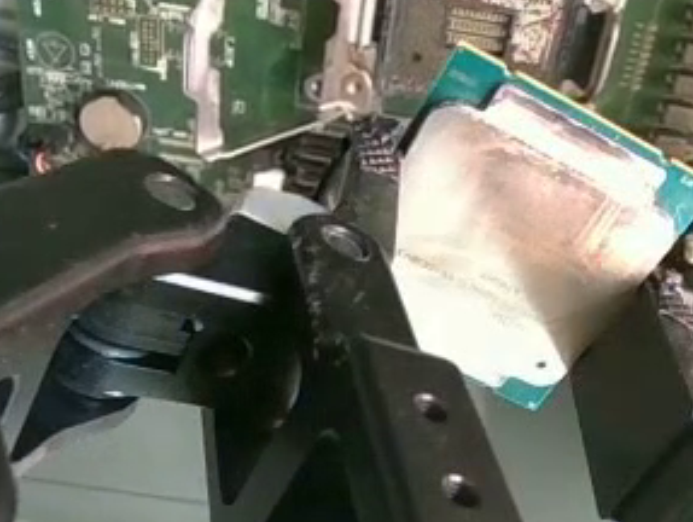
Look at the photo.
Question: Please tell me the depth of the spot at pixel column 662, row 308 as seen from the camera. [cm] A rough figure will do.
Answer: 14 centimetres

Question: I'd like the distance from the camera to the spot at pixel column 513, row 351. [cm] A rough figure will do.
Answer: 15 centimetres

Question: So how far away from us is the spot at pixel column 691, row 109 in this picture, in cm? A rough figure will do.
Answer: 30 centimetres

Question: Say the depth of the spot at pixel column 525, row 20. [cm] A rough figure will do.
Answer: 29 centimetres

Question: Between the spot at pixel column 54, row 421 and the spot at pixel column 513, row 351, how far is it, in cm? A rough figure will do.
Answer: 7 centimetres

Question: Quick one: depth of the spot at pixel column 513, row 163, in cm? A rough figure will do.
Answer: 14 centimetres

